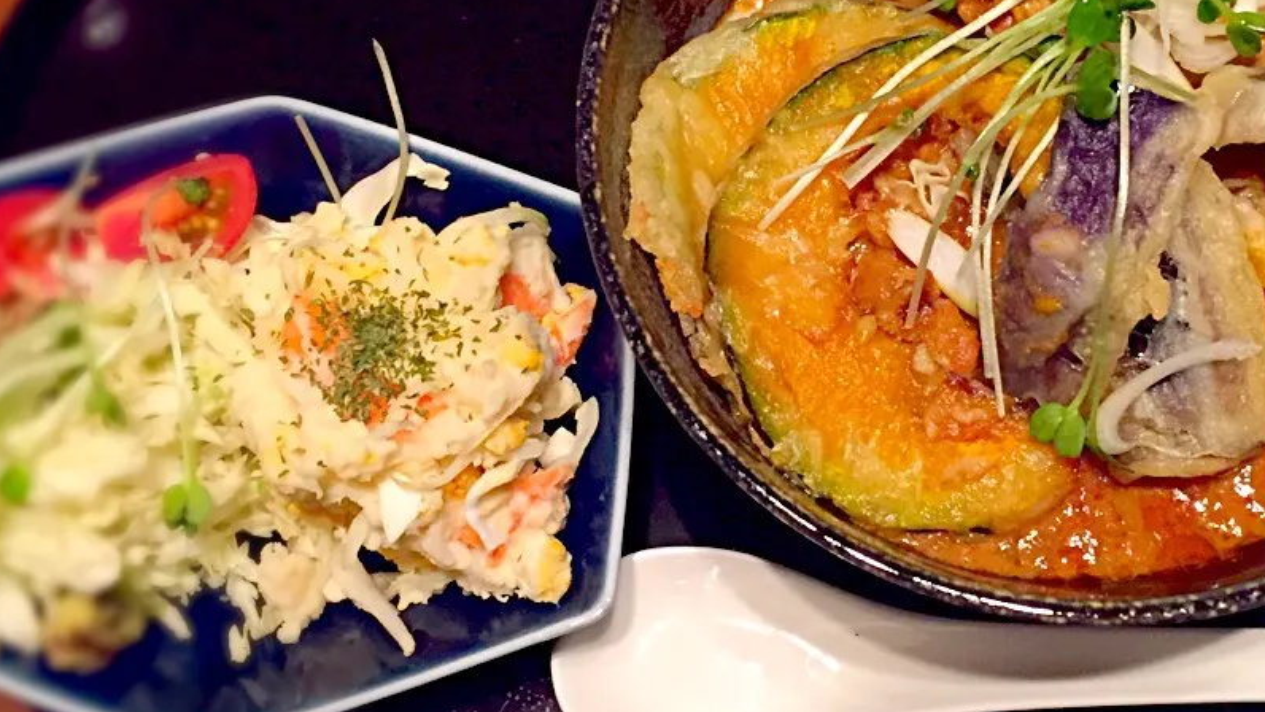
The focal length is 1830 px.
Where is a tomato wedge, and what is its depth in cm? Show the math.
Location: (183, 207)
Endpoints: (97, 231), (255, 186)
Size in the image = sqrt((255 - 97)^2 + (231 - 186)^2) = 164 px
True size: about 3.3 cm
Depth = focal length * true size / size in the image = 1830 * 3.3 / 164 = 36.8 cm
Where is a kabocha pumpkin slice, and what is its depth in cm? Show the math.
Location: (841, 352)
Endpoints: (760, 137), (936, 528)
Size in the image = sqrt((936 - 760)^2 + (528 - 137)^2) = 429 px
True size: about 8.1 cm
Depth = focal length * true size / size in the image = 1830 * 8.1 / 429 = 34.6 cm
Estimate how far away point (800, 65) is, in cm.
35.9
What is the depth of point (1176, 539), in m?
0.350
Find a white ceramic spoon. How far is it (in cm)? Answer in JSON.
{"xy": [870, 668], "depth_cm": 36.0}
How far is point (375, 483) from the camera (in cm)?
35.3
